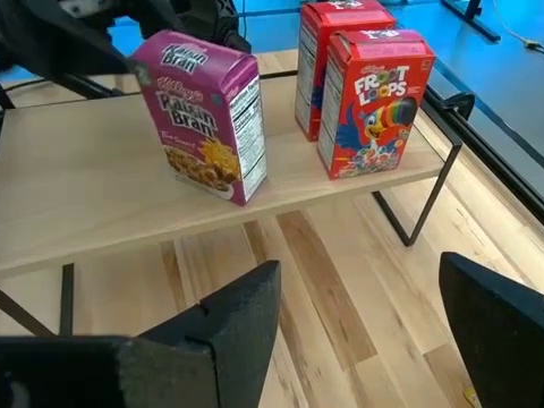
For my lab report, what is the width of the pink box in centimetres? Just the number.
8.5
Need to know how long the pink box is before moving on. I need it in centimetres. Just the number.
13.4
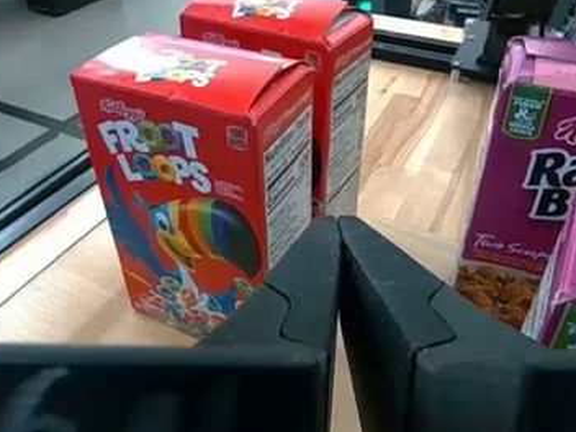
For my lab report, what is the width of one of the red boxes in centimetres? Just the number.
8.1
